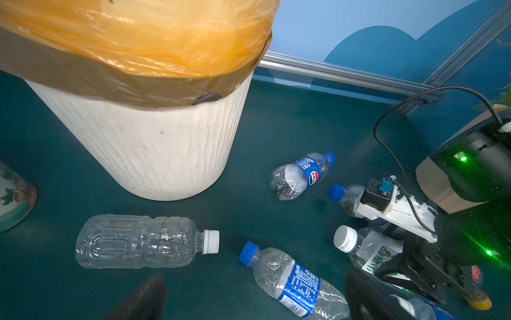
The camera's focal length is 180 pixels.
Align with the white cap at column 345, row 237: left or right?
The white cap at column 345, row 237? right.
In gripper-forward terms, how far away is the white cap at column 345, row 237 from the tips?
16.0 centimeters or so.
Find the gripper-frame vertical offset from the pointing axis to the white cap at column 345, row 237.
Move 13.9 centimeters down.
